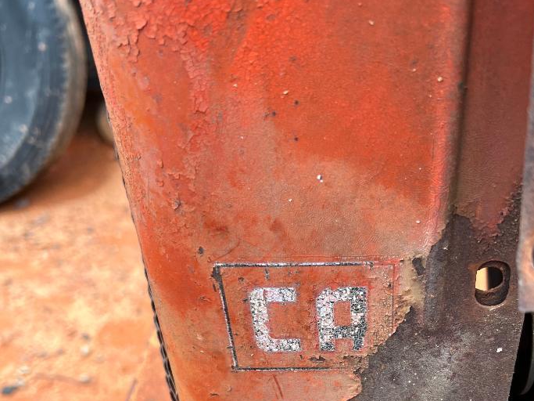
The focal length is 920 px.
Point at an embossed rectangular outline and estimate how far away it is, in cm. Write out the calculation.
Position in the image: (279, 264)
Endpoints: (227, 337), (383, 261)
Size in pixels = √((383 - 227)² + (337 - 261)²) = 174 px
Actual size ≈ 9.7 cm
Distance from the camera = focal length × actual size / size in pixels = 920 × 9.7 / 174 = 51.3 cm
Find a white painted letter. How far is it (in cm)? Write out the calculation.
Position in the image: (263, 318)
Endpoints: (266, 287), (276, 352)
Size in pixels = √((276 - 266)² + (352 - 287)²) = 66 px
Actual size ≈ 3.8 cm
Distance from the camera = focal length × actual size / size in pixels = 920 × 3.8 / 66 = 53.0 cm
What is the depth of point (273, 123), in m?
0.465
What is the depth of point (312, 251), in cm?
50.0
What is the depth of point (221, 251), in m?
0.505
